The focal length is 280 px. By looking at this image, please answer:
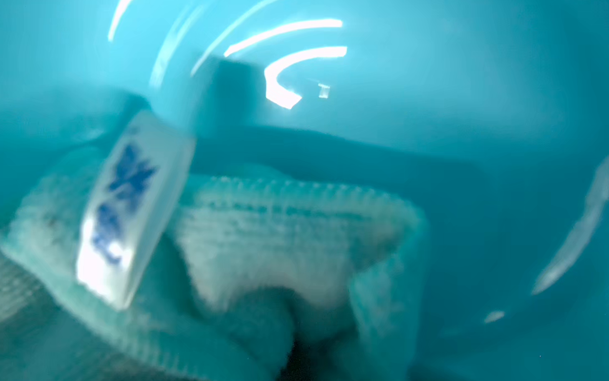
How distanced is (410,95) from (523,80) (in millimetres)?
21

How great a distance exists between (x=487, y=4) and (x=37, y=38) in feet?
0.306

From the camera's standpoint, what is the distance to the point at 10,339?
0.186 feet

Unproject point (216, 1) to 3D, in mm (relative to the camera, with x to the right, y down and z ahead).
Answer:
(-20, -39, 60)

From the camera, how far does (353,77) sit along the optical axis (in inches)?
2.59

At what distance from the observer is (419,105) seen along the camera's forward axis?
67mm

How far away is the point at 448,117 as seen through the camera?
0.221 feet

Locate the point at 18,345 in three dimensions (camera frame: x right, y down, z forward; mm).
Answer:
(-66, 33, 57)

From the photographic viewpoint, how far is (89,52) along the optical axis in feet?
0.187

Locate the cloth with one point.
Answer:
[282, 232]

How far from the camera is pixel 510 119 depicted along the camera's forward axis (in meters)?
0.067

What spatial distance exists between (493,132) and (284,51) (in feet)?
0.162

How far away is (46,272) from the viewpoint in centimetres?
5.3

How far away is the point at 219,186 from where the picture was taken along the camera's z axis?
0.061 metres
